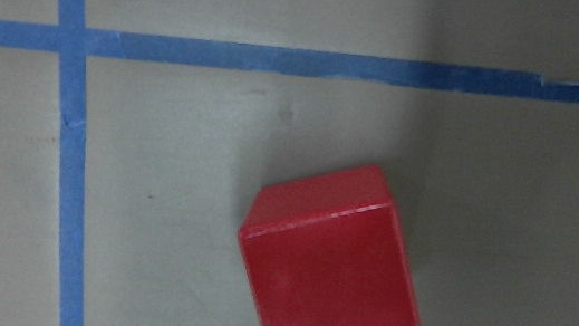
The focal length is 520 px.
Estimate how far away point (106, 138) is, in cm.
19.8
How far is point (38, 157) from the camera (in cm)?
20.0
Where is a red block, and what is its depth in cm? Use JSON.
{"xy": [331, 269], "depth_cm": 15.7}
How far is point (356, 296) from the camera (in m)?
0.16
